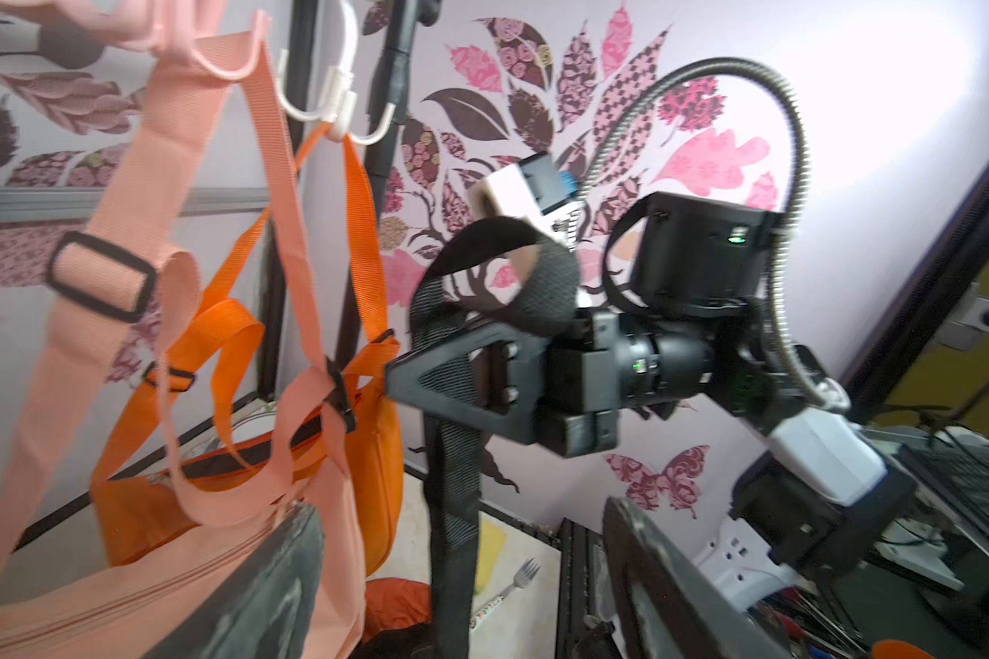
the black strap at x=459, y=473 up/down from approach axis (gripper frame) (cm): down by 8
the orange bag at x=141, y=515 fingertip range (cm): 35
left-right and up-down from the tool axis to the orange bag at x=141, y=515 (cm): left by 26; down by 19
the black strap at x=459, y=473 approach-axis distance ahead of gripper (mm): 87
